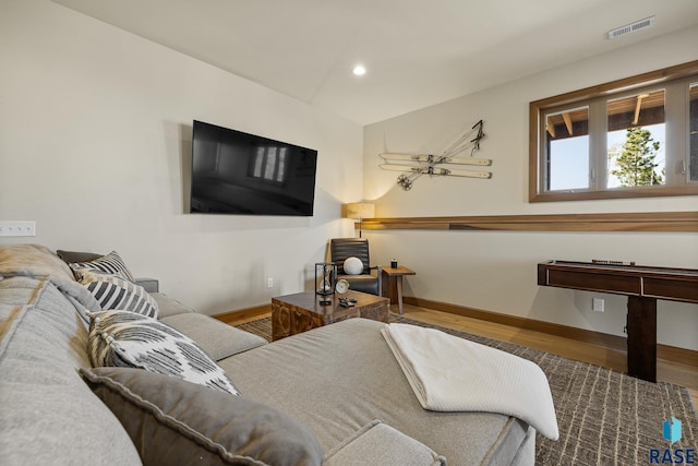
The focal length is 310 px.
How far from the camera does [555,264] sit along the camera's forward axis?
260 cm

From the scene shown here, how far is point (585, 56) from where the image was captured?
9.57 ft

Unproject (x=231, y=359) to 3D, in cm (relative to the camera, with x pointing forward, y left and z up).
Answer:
(136, 51, -55)

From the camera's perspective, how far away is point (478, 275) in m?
3.60

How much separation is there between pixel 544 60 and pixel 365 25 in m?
1.81

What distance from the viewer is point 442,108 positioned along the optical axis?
3.97 metres

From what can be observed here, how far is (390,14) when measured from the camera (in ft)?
7.81

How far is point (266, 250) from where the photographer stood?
3.69 m

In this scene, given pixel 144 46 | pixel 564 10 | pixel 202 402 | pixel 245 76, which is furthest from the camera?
pixel 245 76

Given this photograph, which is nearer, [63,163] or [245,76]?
[63,163]

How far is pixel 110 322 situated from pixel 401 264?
3.76 metres

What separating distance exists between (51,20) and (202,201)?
164 cm

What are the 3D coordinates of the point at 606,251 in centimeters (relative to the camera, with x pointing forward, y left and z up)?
(282, -233, -17)

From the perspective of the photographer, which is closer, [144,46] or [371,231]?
[144,46]

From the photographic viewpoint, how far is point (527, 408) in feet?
3.29

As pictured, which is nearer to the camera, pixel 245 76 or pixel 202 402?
pixel 202 402

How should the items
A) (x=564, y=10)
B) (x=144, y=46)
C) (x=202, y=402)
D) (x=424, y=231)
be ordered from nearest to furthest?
1. (x=202, y=402)
2. (x=564, y=10)
3. (x=144, y=46)
4. (x=424, y=231)

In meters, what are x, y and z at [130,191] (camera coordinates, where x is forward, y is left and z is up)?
(2.67, 1.87, 0.35)

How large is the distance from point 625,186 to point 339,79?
295 centimetres

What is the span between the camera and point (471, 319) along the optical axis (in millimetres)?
3605

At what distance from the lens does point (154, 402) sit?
1.81ft

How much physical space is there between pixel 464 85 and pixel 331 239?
2.51 metres

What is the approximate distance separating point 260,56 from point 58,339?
300cm
